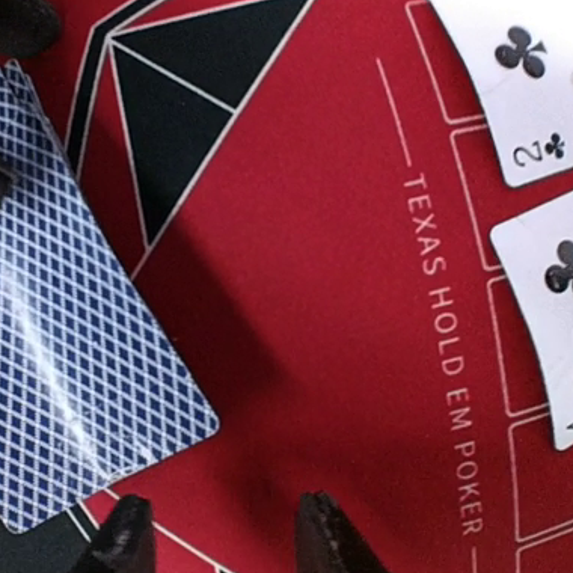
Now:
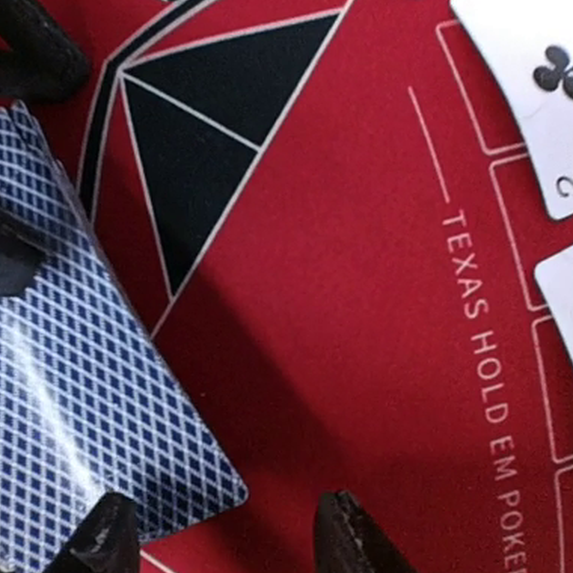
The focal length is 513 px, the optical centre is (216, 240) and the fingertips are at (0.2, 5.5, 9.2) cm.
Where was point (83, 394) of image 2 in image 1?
[64, 332]
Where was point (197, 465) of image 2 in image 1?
[171, 398]
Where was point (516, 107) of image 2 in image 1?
[478, 81]
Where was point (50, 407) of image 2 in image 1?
[33, 341]
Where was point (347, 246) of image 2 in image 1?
[314, 203]
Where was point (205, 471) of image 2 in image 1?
[179, 403]
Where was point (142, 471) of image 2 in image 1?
[119, 406]
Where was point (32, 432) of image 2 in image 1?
[14, 364]
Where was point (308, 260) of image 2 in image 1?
[277, 214]
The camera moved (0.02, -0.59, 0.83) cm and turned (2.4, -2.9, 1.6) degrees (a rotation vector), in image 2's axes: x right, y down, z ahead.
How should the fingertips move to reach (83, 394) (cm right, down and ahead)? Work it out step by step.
Same point in image 1: (64, 332)
Lens distortion: too large to triangulate
Depth: about 9.8 cm
Right of the camera: about -2.7 cm
Down from the camera: about 3.1 cm
From the fingertips = (right, down, depth) - fingertips = (-2.7, 3.1, 9.8) - (0.2, 5.5, 9.2) = (-2.9, -2.4, 0.6) cm
Is that point where the fingertips would close? no
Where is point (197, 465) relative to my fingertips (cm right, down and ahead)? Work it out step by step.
Same point in image 1: (171, 398)
Lens distortion: too large to triangulate
Depth: about 9.2 cm
Right of the camera: about -0.4 cm
Down from the camera: about 4.3 cm
From the fingertips = (right, down, depth) - fingertips = (-0.4, 4.3, 9.2) - (0.2, 5.5, 9.2) = (-0.6, -1.2, 0.0) cm
Is that point where the fingertips would close? maybe
